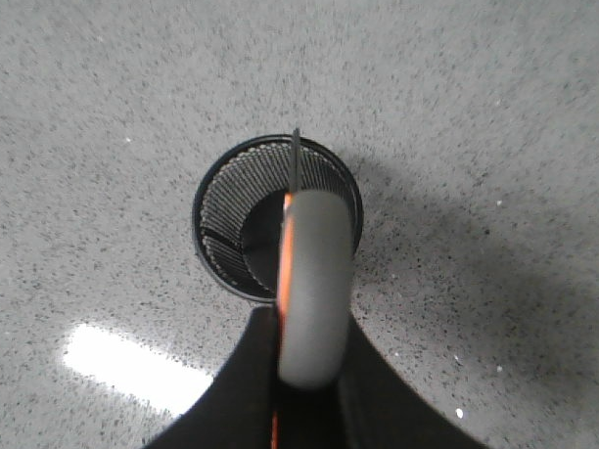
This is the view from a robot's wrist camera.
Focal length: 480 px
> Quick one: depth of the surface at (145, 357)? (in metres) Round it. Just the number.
0.34
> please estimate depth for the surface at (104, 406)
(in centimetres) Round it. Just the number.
33
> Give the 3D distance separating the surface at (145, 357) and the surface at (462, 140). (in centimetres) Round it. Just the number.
27
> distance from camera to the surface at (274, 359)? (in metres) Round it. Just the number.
0.09
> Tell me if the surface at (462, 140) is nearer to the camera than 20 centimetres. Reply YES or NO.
NO.
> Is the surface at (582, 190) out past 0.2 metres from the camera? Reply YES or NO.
YES.
